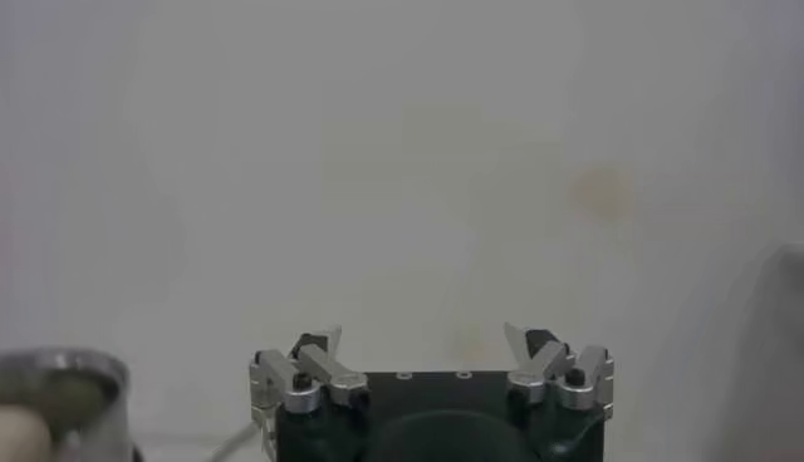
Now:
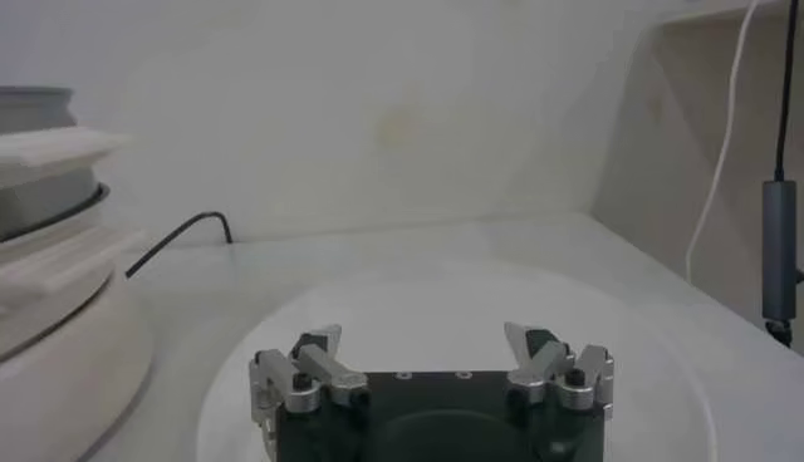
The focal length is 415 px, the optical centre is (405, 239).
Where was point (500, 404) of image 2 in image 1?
on the gripper
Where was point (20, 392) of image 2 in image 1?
out of view
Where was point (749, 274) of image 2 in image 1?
out of view
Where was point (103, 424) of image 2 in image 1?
out of view
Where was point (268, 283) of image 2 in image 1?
out of view
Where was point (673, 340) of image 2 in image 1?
out of view
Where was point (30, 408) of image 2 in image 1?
out of view
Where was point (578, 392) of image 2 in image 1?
on the gripper
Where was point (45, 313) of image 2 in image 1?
out of view
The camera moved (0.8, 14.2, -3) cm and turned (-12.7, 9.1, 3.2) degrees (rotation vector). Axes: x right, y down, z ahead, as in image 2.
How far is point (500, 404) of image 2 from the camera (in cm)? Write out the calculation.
Same point in image 1: it moves with the camera, so can't triangulate
Estimated depth ≈ 14.2 cm
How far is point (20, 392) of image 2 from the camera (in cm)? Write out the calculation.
Same point in image 1: out of view, so can't triangulate
Estimated depth ≈ 22.3 cm
